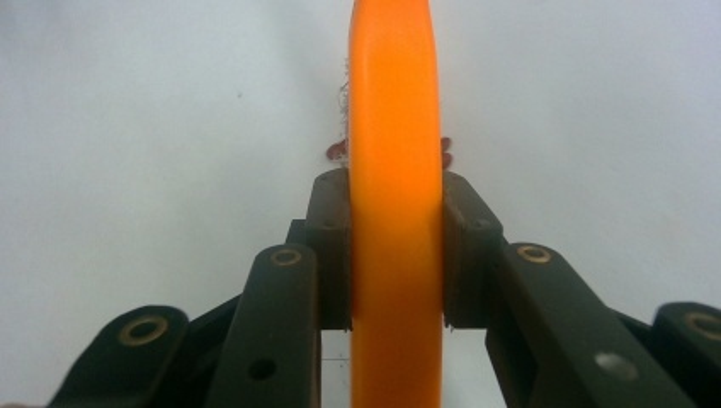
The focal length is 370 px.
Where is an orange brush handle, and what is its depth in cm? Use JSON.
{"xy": [393, 119], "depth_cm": 7.8}
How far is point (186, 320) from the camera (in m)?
0.063
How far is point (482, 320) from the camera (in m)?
0.083
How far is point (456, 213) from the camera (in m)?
0.082
